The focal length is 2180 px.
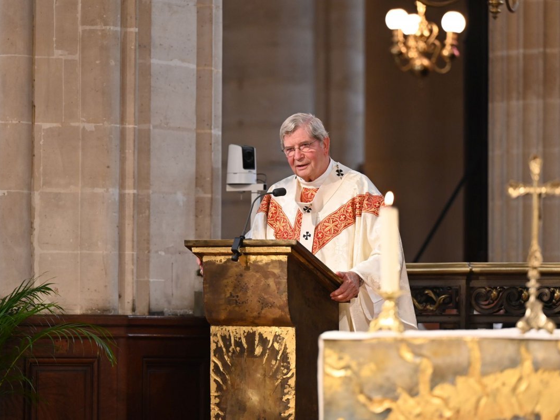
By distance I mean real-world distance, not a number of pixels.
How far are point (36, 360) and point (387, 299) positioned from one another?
6.85 meters

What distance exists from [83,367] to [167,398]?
61 cm

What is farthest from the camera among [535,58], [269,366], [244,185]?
[535,58]

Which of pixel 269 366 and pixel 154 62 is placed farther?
pixel 154 62

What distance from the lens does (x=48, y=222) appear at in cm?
1275

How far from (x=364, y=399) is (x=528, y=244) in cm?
1486

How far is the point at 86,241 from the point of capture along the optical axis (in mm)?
12762

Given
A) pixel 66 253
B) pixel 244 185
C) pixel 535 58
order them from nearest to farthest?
pixel 66 253 → pixel 244 185 → pixel 535 58

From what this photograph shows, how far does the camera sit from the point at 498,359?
18.6ft

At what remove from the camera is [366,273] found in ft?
32.8

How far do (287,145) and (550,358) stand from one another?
195 inches

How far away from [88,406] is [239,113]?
12.0 m

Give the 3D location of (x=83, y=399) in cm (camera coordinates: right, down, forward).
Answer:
(-111, 108, 1238)

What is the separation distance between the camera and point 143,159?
515 inches

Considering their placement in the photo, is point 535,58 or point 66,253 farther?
point 535,58

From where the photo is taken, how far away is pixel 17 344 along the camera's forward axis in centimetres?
1229

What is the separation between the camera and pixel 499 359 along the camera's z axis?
5.67 m

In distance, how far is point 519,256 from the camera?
20.1 m

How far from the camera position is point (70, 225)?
41.9ft

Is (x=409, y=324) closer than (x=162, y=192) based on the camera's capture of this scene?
Yes

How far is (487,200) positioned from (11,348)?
13.3 m

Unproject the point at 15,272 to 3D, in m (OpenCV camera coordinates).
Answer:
(-1.54, 0.36, 12.73)

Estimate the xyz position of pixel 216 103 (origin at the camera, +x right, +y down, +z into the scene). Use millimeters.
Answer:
(-398, -671, 13791)
